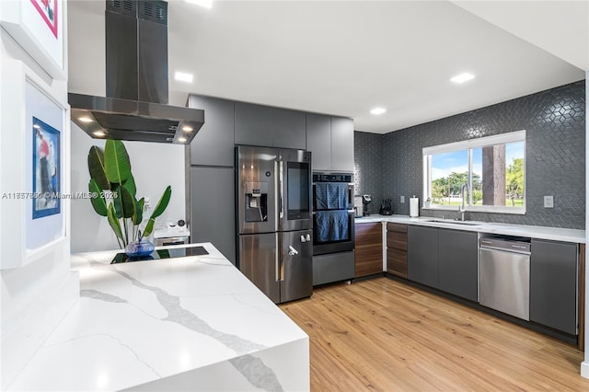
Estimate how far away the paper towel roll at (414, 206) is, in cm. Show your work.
Edge pixels: (413, 196), (414, 217)
Actual size ~ 33.6 cm
Apparent size = sqrt((414 - 413)**2 + (217 - 196)**2) = 21 px
Focal length ~ 280 px
Distance = focal length * actual size / apparent size = 280 * 33.6 / 21 = 448.0 cm
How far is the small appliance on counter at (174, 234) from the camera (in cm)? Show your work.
Edge pixels: (153, 234), (190, 231)
Actual size ~ 39.0 cm
Apparent size = sqrt((190 - 153)**2 + (234 - 231)**2) = 37 px
Distance = focal length * actual size / apparent size = 280 * 39.0 / 37 = 295.1 cm
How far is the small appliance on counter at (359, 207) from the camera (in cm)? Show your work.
Edge pixels: (358, 195), (359, 217)
Actual size ~ 35.8 cm
Apparent size = sqrt((359 - 358)**2 + (217 - 195)**2) = 22 px
Distance = focal length * actual size / apparent size = 280 * 35.8 / 22 = 455.6 cm
